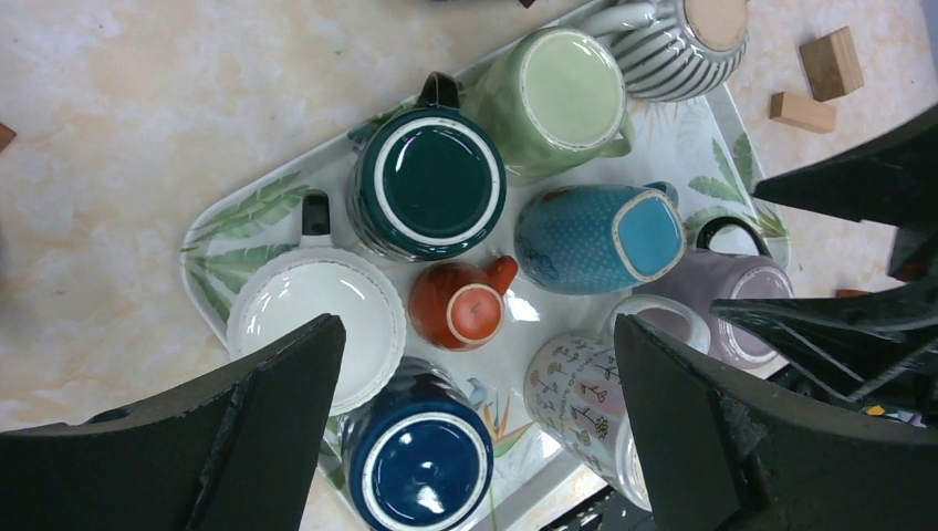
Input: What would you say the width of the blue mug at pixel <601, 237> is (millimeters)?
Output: 69 millimeters
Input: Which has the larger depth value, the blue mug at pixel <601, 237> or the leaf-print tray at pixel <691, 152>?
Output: the leaf-print tray
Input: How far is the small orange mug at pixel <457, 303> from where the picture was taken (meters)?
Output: 0.294 meters
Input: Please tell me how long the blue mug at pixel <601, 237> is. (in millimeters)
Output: 118 millimeters
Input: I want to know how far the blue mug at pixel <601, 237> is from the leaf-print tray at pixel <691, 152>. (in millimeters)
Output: 204 millimeters
